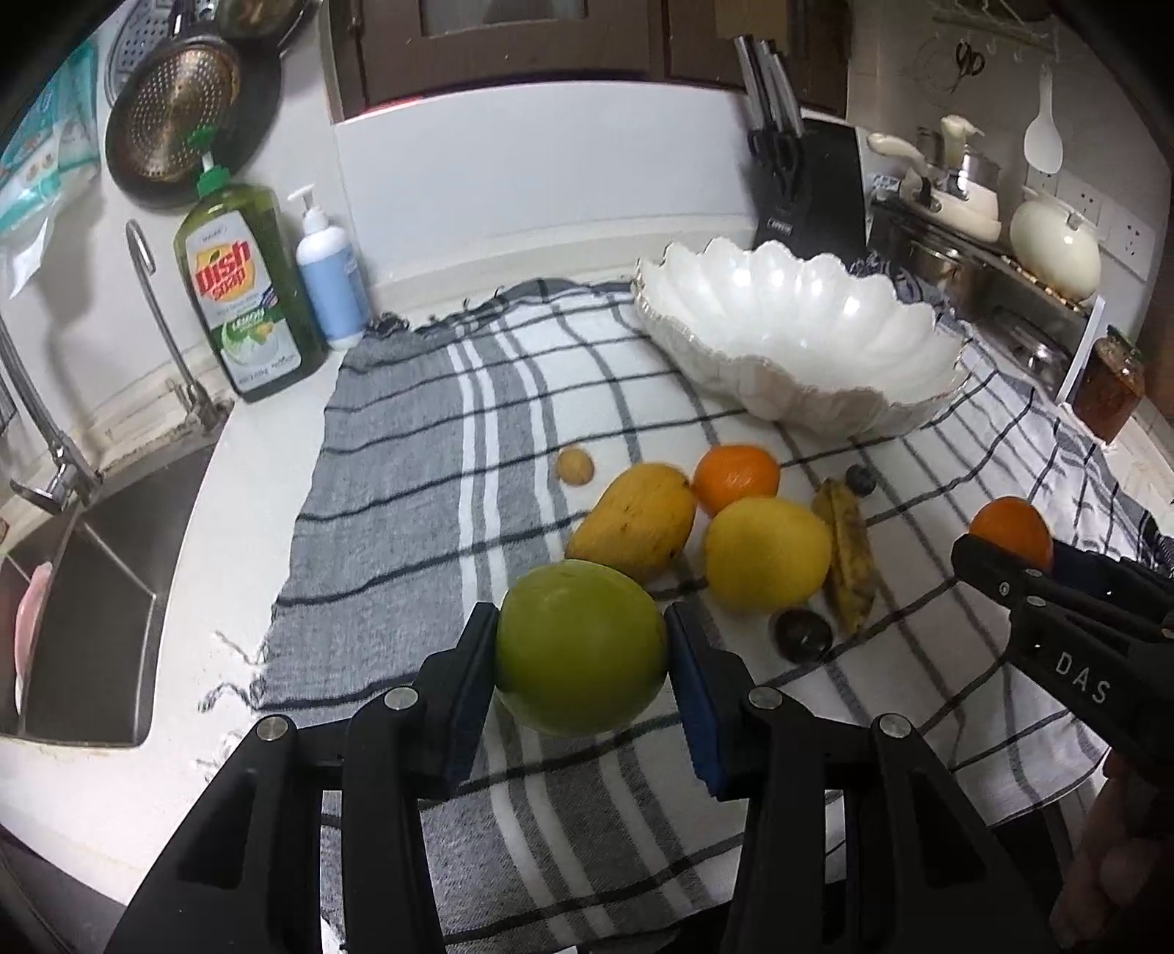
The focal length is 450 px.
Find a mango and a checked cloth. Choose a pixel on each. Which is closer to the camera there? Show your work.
Mango: pixel (634, 521), depth ≈ 20.8 cm
Checked cloth: pixel (453, 470), depth ≈ 28.4 cm
Compare the depths: 20.8 < 28.4
Closer: mango
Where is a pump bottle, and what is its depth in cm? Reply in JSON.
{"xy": [330, 271], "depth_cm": 35.6}
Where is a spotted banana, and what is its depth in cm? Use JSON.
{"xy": [846, 552], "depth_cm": 19.6}
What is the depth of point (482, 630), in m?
0.099
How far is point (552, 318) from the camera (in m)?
0.417
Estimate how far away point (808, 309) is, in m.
0.390
